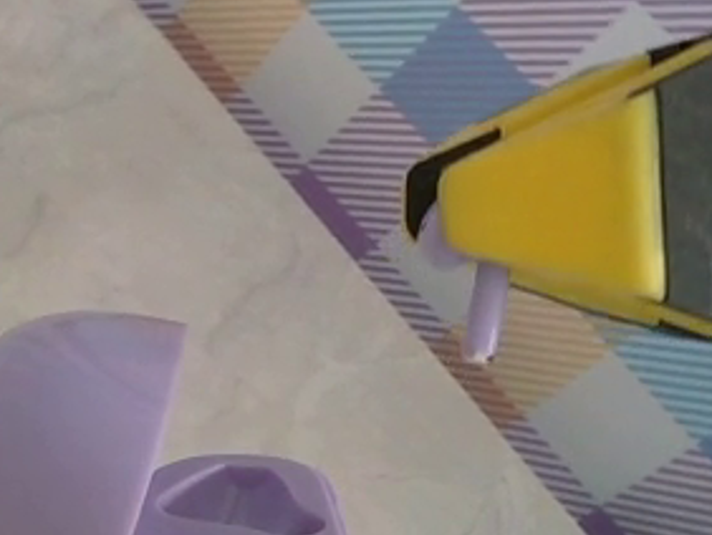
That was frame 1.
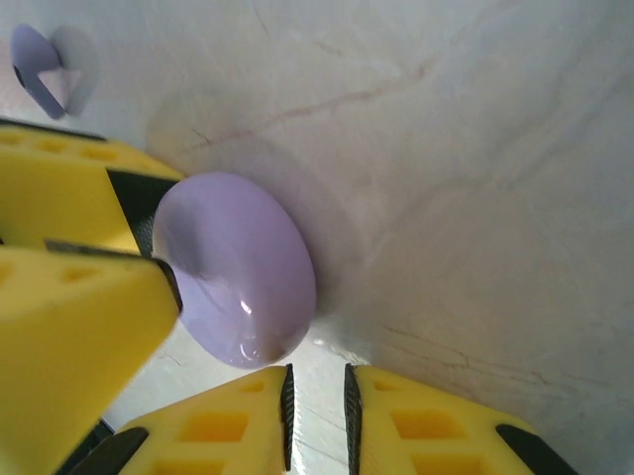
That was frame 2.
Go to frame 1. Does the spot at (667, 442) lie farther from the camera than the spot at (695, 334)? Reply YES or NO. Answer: YES
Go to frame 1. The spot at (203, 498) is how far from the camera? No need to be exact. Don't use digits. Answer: ninety-three millimetres
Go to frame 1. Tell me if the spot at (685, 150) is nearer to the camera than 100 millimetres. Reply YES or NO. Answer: NO
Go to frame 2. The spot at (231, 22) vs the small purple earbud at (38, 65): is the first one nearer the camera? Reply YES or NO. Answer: YES
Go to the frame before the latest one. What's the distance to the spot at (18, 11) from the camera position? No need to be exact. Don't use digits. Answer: six hundred forty-four millimetres
